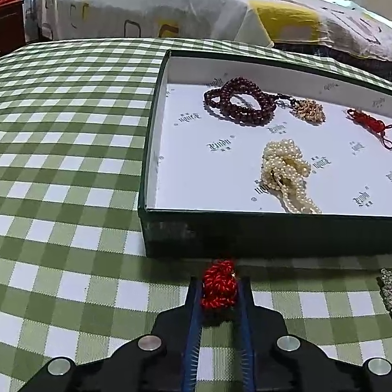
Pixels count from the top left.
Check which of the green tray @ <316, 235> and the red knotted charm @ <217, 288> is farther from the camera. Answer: The green tray.
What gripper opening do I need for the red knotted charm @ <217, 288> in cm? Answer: 1.4 cm.
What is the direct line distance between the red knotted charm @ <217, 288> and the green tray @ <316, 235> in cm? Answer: 5.4 cm.
